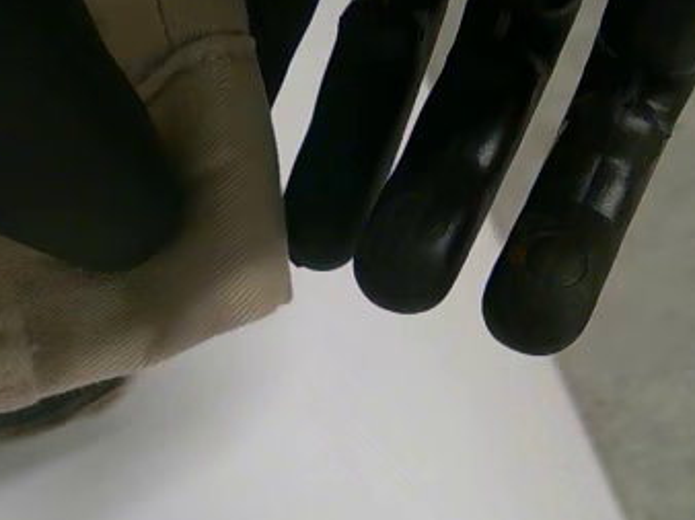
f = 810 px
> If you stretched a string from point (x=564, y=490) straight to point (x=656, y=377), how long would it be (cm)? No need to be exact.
11 cm
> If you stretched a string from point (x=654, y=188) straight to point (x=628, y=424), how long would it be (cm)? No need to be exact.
17 cm
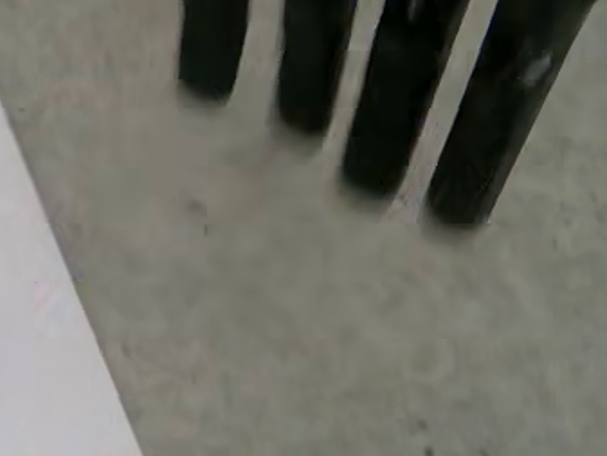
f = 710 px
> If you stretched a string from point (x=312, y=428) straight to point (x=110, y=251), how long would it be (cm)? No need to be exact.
20 cm
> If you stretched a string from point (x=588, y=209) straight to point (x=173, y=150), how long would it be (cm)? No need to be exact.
29 cm
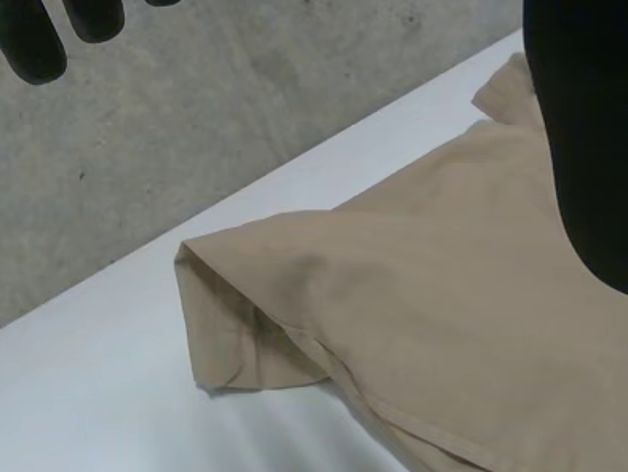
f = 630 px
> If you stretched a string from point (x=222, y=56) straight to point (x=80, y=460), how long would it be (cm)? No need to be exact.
44 cm
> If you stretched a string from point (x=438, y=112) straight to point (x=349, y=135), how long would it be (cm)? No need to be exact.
10 cm
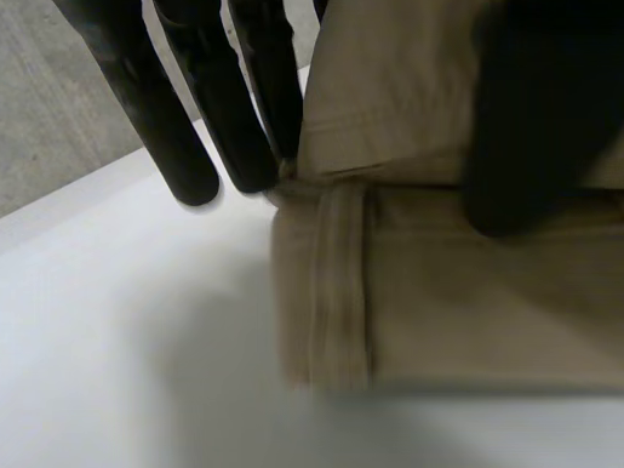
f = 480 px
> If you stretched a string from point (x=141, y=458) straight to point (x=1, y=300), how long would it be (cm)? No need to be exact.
20 cm
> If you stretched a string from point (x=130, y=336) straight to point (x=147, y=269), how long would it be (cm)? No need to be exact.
6 cm
